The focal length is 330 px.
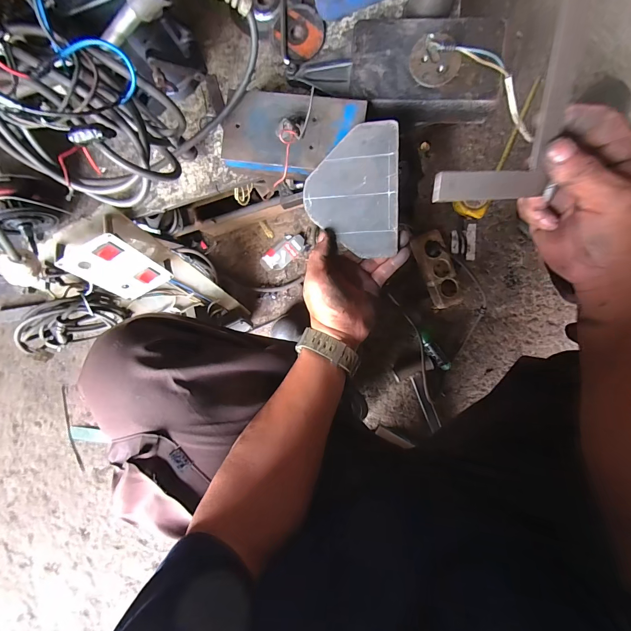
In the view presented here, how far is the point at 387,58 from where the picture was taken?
374 millimetres

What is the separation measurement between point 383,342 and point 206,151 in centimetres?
50.8

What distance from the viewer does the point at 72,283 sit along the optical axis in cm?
48.6

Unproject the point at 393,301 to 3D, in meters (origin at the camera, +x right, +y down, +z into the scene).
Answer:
(0.173, -0.031, 0.722)

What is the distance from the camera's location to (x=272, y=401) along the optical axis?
349mm

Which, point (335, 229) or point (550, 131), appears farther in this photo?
point (335, 229)

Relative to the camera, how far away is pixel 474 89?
369 mm

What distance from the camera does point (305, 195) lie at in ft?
1.233

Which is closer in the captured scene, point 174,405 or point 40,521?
point 174,405

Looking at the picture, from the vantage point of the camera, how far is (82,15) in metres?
0.285

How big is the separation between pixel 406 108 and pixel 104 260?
433 mm

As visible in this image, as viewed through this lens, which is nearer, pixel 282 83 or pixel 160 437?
pixel 160 437

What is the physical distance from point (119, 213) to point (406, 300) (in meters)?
0.553

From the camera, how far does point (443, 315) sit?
0.722 metres

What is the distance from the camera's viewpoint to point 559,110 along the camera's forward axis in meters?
0.239

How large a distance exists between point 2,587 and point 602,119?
56.49 inches

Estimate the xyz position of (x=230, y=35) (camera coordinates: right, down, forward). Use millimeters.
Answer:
(-111, -364, 425)

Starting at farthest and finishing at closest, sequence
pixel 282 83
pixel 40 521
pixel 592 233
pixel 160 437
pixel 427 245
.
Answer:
1. pixel 40 521
2. pixel 427 245
3. pixel 282 83
4. pixel 160 437
5. pixel 592 233

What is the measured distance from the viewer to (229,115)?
38.2cm

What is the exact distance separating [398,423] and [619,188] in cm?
62.4

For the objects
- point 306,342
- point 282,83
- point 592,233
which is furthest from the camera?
point 282,83

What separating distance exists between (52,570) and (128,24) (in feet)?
3.812

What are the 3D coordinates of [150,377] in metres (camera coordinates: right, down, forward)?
(-0.151, 0.057, 0.299)
